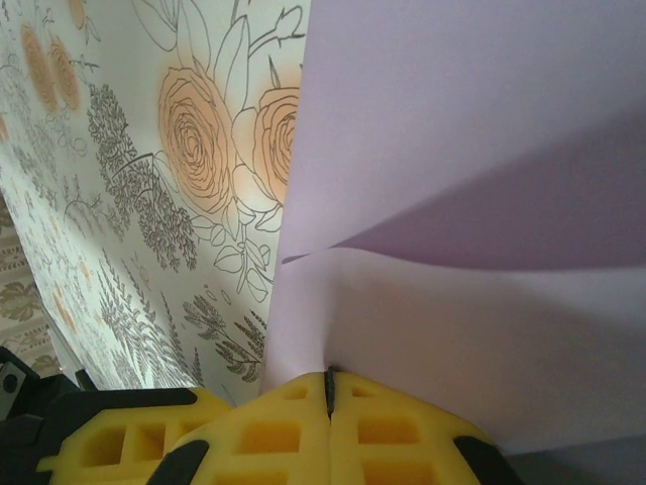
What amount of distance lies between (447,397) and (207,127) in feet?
0.269

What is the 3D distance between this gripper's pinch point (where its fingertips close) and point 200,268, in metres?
0.062

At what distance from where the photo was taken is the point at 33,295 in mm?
599

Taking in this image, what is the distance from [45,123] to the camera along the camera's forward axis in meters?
0.215

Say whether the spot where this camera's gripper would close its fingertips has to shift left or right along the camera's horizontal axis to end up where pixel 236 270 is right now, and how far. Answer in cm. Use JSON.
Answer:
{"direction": "left", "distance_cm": 2.6}

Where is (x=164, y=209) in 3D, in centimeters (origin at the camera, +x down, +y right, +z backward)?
(-1.1, -5.6, -13.6)

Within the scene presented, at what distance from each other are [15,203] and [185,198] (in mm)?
415

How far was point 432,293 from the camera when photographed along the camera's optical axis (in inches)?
2.56

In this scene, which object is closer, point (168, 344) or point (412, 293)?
point (412, 293)

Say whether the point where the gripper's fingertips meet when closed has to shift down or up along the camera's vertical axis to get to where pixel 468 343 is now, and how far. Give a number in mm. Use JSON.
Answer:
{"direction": "up", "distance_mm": 19}

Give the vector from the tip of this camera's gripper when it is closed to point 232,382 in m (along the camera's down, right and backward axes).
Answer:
(0.015, -0.035, -0.048)

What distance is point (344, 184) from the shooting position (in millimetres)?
71

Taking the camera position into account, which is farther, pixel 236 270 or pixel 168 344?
pixel 168 344

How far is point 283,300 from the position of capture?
0.098m

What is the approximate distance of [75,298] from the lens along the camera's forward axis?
33.9 cm

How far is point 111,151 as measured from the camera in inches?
6.08

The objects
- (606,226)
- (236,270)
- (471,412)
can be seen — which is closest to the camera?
(606,226)

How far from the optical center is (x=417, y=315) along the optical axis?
0.069 metres

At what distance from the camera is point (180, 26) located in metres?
0.093

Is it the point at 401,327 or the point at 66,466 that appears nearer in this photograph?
the point at 401,327

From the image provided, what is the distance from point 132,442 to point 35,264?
0.467 m

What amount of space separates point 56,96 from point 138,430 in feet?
0.533

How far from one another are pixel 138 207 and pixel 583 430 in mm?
152

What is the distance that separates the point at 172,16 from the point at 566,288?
10.1 centimetres

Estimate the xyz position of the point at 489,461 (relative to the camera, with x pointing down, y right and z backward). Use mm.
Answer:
(31, 23, -56)

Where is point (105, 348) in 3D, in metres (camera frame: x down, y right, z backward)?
(0.084, -0.175, -0.310)

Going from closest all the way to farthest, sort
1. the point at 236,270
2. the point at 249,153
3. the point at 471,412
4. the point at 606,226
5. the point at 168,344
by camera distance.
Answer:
the point at 606,226, the point at 471,412, the point at 249,153, the point at 236,270, the point at 168,344
